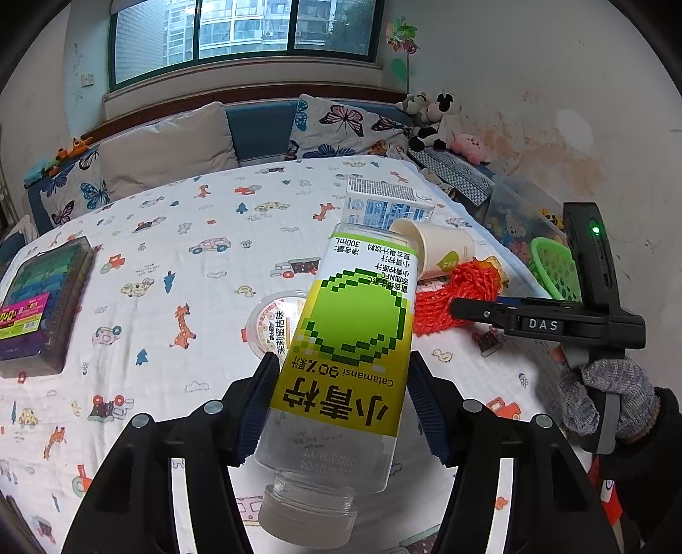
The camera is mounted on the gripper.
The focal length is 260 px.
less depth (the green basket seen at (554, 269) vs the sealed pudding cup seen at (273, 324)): The sealed pudding cup
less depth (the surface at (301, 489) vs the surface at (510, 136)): The surface at (301, 489)
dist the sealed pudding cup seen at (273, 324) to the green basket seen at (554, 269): 0.57 m
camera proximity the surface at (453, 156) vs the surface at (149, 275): The surface at (149, 275)
